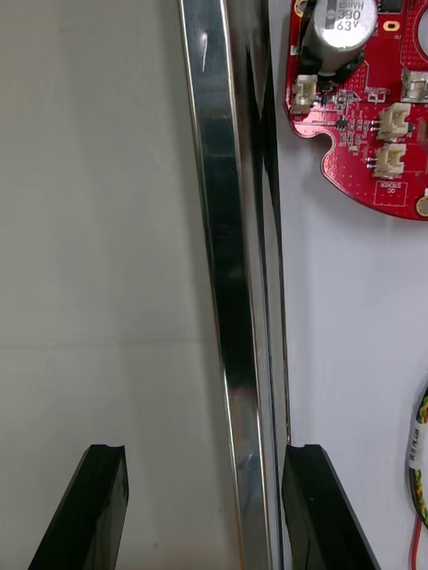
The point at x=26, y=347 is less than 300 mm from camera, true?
yes

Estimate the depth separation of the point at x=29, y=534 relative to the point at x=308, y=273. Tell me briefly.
60 mm, approximately.

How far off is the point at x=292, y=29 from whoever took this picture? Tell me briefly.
It's about 101 mm away.

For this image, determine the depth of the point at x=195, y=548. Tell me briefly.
About 185 mm from the camera.

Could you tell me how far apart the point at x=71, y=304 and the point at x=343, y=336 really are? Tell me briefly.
Best guess: 110 mm.

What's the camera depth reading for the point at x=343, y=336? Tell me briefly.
It's roughly 138 mm from the lens.

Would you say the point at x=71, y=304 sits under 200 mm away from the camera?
yes

